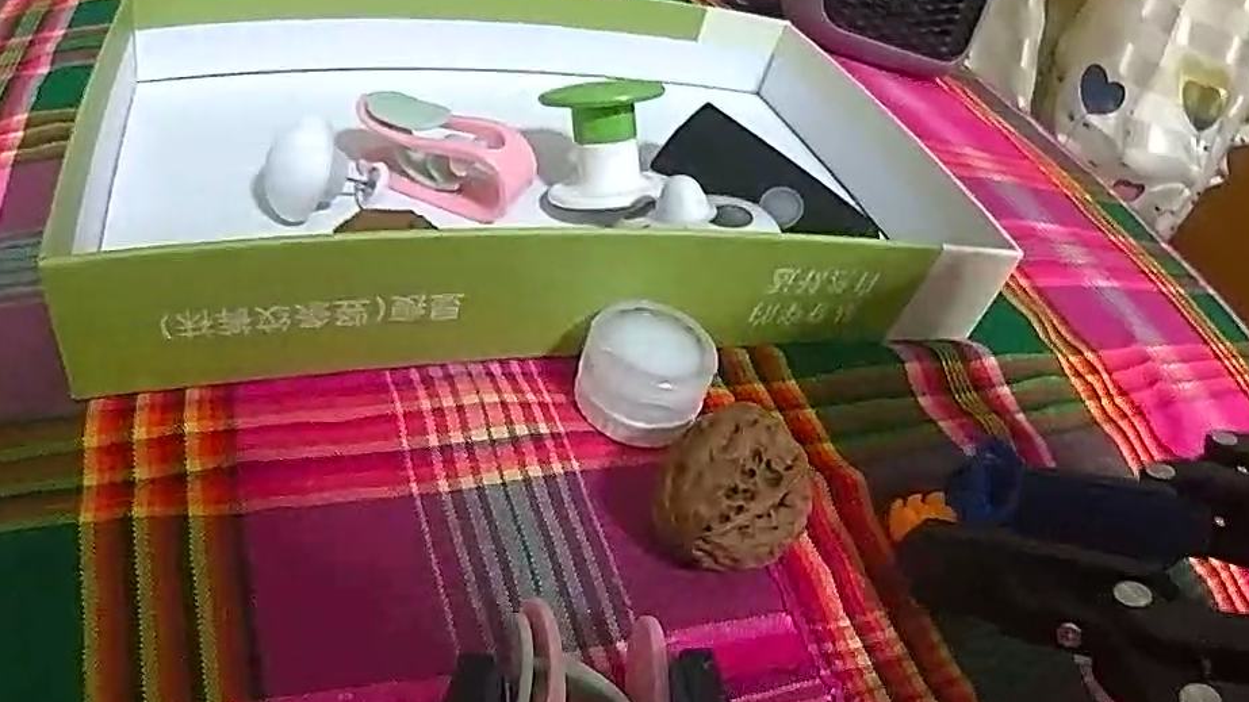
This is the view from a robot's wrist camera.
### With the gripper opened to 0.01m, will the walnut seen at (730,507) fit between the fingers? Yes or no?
no

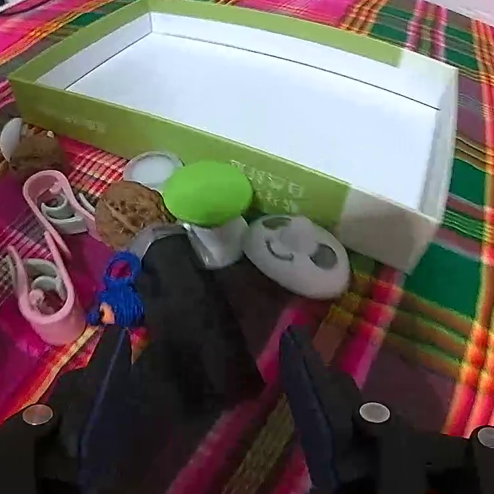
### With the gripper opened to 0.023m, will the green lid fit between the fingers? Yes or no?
no

